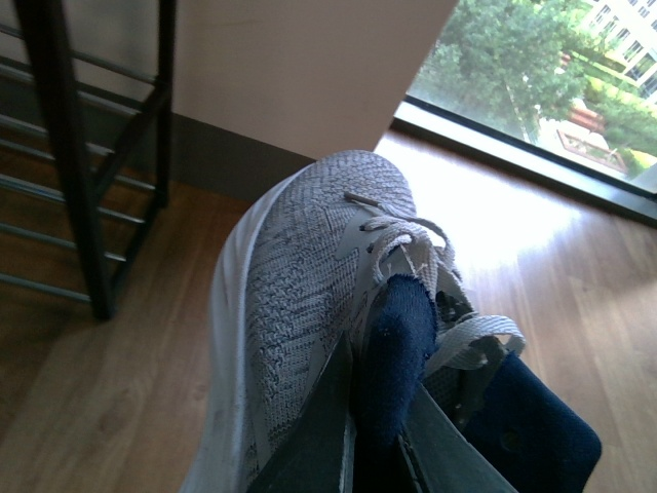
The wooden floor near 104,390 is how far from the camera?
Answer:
51.8 cm
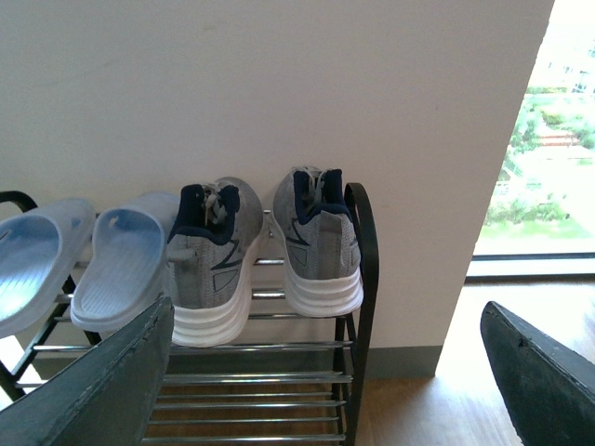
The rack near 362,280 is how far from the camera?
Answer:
35.8 cm
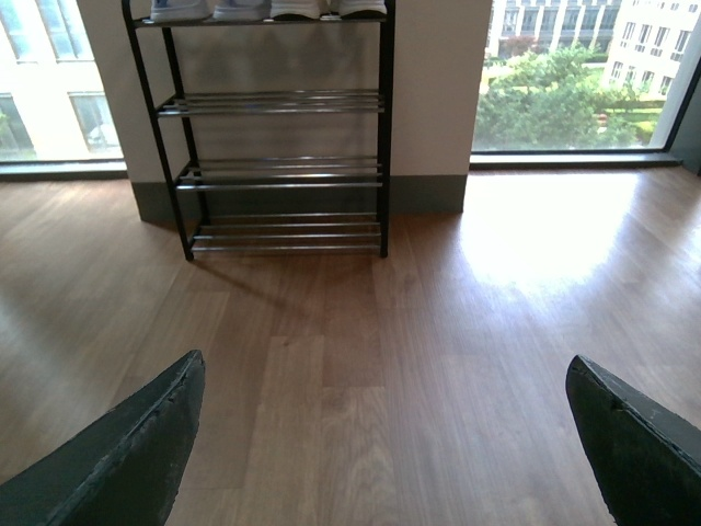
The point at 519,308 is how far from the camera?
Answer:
91.6 cm
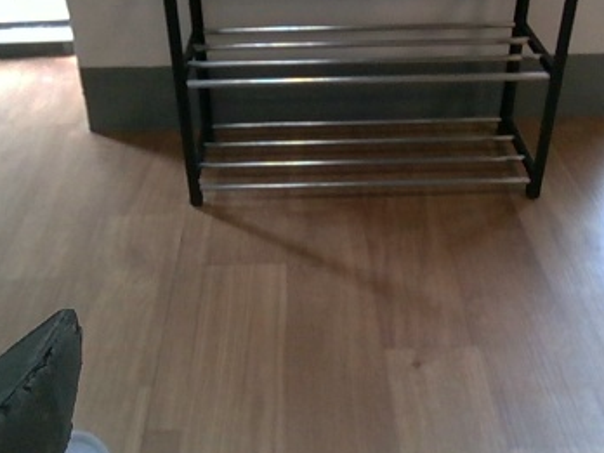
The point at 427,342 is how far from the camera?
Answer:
77.6 cm
